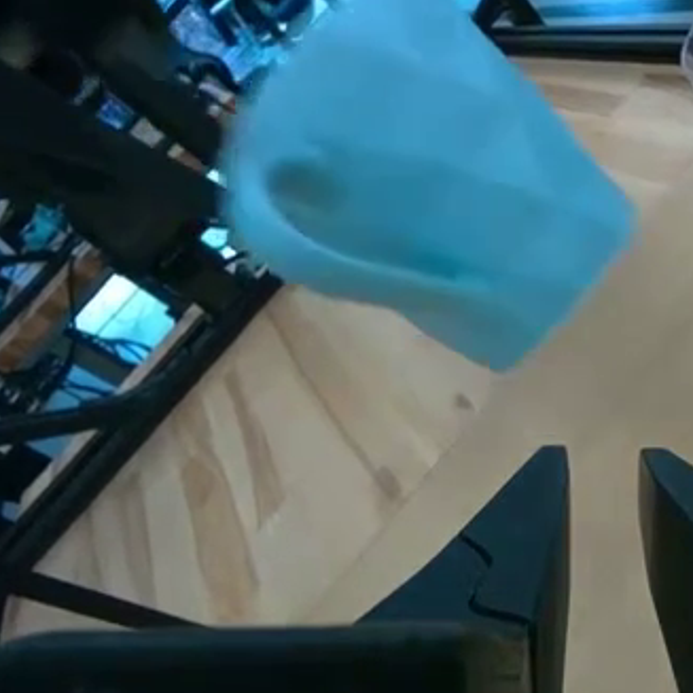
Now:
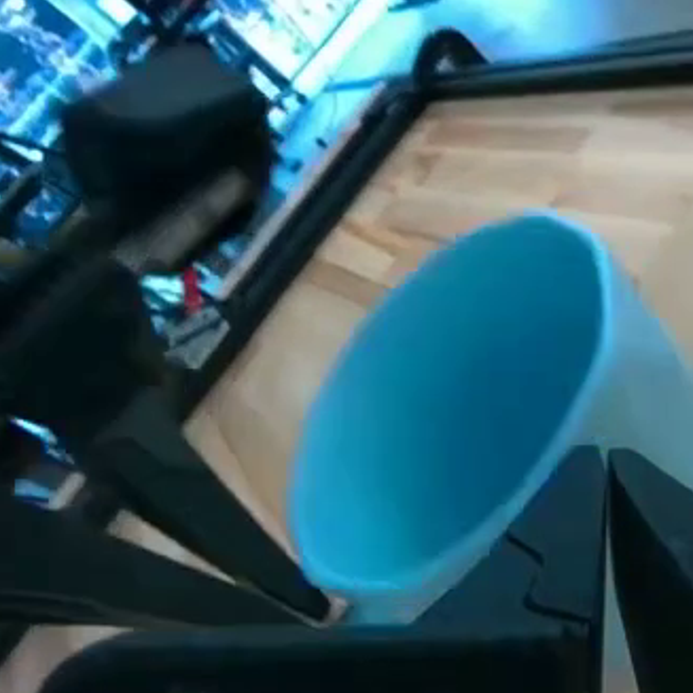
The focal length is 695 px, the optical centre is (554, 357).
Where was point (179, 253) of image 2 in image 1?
moved
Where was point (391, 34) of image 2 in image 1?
out of view
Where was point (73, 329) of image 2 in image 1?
moved
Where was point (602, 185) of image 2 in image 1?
[627, 148]
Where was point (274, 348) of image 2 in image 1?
hidden
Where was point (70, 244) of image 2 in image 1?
moved
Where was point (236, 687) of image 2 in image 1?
on the gripper
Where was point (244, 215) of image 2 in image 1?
moved
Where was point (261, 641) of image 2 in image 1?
on the gripper
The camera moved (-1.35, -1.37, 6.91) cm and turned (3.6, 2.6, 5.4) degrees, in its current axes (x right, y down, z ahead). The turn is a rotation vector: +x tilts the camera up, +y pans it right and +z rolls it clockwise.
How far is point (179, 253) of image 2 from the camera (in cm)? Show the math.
Same point in image 1: it moved, so can't triangulate
Estimated depth ~ 17.1 cm
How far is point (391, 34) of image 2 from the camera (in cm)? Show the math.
Same point in image 1: out of view, so can't triangulate
Estimated depth ~ 407.1 cm
